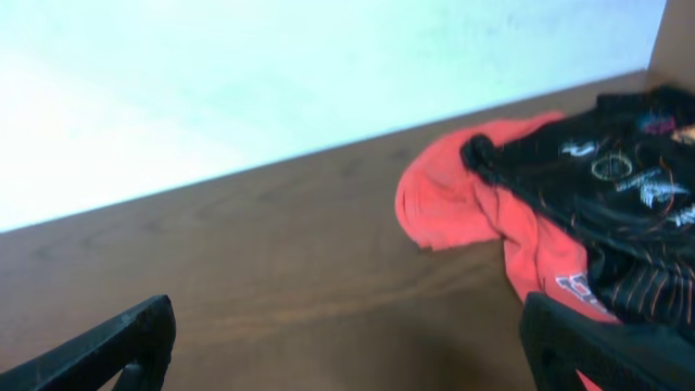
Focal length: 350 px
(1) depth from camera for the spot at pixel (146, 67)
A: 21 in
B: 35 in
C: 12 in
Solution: A
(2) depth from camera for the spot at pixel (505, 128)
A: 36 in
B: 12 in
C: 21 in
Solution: C
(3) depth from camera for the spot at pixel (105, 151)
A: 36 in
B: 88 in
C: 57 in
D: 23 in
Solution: D
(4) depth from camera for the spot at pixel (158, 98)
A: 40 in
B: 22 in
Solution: B
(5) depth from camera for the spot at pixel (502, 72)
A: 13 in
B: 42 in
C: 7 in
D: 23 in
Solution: D
